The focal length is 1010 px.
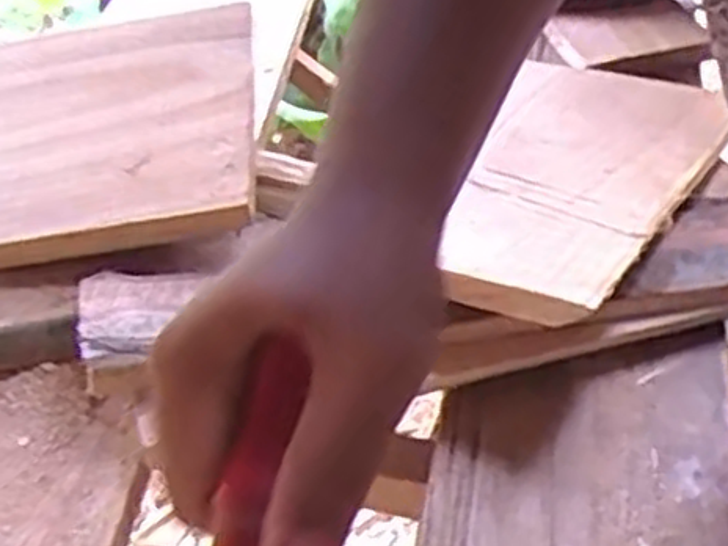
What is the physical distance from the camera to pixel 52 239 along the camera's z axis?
22.69 inches

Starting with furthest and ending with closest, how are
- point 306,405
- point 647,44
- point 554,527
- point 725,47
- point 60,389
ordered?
point 647,44 > point 60,389 > point 554,527 > point 725,47 > point 306,405

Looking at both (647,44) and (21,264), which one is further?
(647,44)

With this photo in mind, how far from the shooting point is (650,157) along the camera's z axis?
2.111 ft

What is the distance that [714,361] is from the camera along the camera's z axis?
590mm

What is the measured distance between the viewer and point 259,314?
274mm

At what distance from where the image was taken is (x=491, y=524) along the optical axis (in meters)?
0.50

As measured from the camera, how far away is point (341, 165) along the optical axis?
0.32 m

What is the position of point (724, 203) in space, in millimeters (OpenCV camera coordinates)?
(234, -45, 674)

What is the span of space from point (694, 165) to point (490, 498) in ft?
0.83

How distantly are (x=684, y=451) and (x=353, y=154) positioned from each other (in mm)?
308

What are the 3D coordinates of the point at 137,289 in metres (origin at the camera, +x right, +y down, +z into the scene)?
(-0.125, 0.009, 0.552)

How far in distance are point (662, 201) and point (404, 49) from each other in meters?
0.30

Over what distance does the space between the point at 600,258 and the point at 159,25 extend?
0.35 meters

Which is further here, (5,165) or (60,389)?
(5,165)

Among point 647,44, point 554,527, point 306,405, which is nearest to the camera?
point 306,405

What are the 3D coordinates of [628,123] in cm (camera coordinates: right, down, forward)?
(17.7, -10.0, 68.9)

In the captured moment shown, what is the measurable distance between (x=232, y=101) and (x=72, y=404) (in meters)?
0.21

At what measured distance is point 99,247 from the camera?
582mm

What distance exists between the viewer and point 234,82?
64.9cm

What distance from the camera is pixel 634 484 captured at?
20.61 inches

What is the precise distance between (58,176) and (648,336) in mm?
361

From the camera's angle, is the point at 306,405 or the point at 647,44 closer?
the point at 306,405
